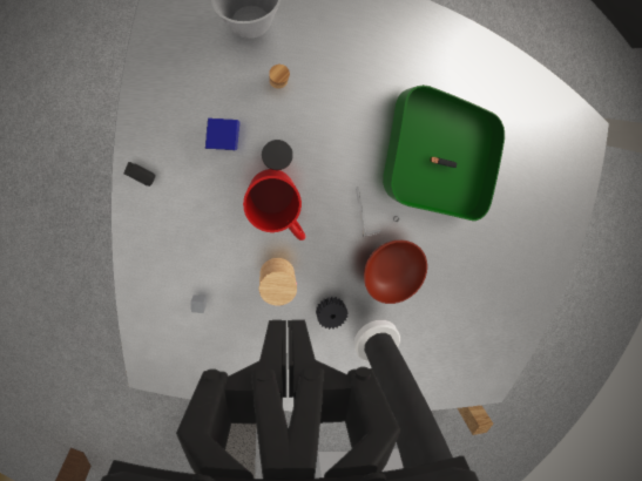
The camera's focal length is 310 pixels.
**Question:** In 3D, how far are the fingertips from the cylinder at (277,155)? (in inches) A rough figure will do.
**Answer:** 12 in

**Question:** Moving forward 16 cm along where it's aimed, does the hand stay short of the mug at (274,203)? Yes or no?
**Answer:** yes

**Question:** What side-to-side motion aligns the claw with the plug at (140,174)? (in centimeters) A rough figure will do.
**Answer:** left 22 cm

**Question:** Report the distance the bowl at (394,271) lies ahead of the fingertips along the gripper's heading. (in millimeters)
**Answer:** 367 mm

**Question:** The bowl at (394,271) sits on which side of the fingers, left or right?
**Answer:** right

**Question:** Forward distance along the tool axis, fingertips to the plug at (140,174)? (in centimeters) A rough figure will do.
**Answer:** 33 cm

